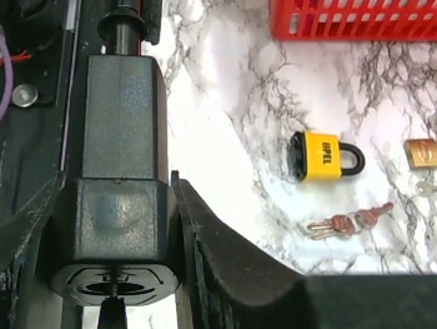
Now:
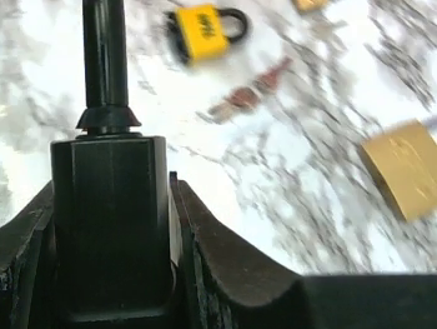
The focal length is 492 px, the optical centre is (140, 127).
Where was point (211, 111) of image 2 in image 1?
[309, 227]
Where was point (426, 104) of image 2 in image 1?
out of view
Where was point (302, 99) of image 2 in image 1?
[395, 243]
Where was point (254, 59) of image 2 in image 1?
[359, 194]
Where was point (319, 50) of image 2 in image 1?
[421, 206]
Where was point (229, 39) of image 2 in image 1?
[342, 170]
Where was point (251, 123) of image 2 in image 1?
[342, 248]
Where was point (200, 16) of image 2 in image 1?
[324, 144]
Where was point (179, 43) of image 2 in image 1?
[298, 159]
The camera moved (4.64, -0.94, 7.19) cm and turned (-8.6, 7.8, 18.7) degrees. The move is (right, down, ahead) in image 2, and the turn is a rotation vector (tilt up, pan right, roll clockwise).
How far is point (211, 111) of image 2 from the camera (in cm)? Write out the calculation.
Same point in image 1: (309, 227)
Lens distortion: small
With the camera's turn undone = (309, 227) rotated by (8.6, -7.8, -18.7) degrees = (247, 105)
Parallax in x = 247 − 211 = 36 px
Pixels from centre = 247 − 140 = 107 px
Depth = (focal length × move right − pixels from centre × move ahead) / parallax = (492 × 4.64 − 107 × 7.19) / 36 = (2282.88 − 769.33) / 36 = 1513.55 / 36 = 42.0 cm
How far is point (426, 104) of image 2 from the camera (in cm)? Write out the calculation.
Same point in image 1: out of view, so can't triangulate
Depth ≈ 39.9 cm
